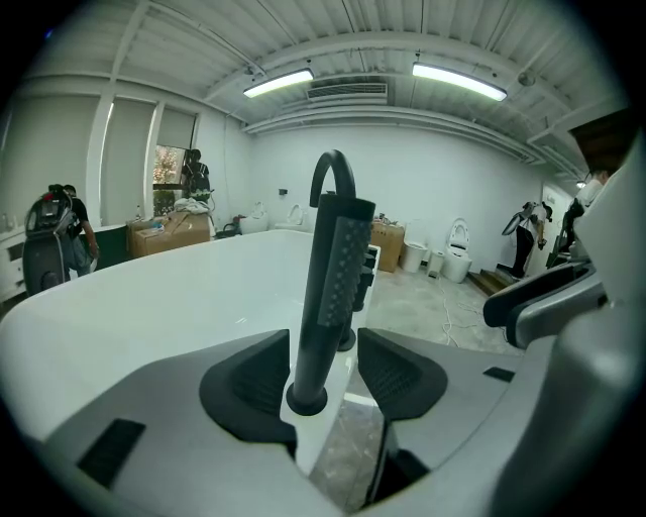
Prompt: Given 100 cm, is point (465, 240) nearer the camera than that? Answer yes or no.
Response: No.

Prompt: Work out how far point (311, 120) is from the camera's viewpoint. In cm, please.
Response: 353 cm.

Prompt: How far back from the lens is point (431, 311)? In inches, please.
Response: 70 in.

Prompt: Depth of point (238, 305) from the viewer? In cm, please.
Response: 102 cm.

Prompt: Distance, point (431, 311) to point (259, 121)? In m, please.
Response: 6.43 m.

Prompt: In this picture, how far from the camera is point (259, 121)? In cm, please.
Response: 372 cm.

